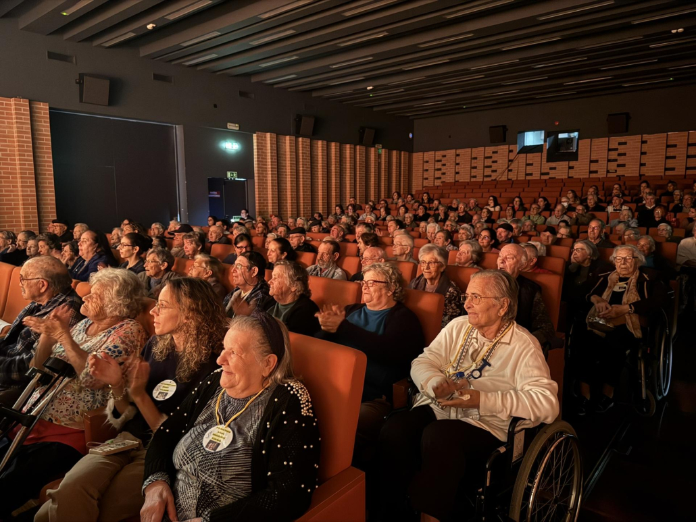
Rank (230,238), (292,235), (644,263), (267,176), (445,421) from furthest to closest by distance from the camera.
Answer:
(267,176) → (230,238) → (292,235) → (644,263) → (445,421)

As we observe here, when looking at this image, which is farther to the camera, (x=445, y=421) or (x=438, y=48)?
(x=438, y=48)

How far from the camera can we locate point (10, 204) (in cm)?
805

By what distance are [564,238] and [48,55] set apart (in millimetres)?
9001

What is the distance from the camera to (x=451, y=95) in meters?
13.6

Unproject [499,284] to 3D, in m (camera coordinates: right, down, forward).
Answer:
(0.66, 0.10, 2.08)

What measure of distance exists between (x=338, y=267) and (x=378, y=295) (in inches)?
68.6

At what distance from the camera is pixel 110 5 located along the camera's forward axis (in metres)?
7.34

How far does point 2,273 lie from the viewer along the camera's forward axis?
146 inches

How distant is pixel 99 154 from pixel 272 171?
4.12 metres

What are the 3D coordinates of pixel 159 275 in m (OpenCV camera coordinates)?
(-1.55, 0.12, 3.92)

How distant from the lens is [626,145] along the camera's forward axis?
14094 mm

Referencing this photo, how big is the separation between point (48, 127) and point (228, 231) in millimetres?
3702

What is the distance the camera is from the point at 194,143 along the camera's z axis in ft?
35.8

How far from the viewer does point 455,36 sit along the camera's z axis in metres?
8.32

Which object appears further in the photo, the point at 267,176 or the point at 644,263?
the point at 267,176

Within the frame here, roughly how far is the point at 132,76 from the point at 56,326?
9044 mm

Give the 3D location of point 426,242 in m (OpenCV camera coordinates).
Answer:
(0.97, -0.23, 5.90)

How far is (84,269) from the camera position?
4.71 meters

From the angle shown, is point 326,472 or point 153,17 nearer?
point 326,472

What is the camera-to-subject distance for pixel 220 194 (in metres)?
12.0

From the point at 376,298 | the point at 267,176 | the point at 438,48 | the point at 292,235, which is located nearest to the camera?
the point at 376,298

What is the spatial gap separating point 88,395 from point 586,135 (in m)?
15.9
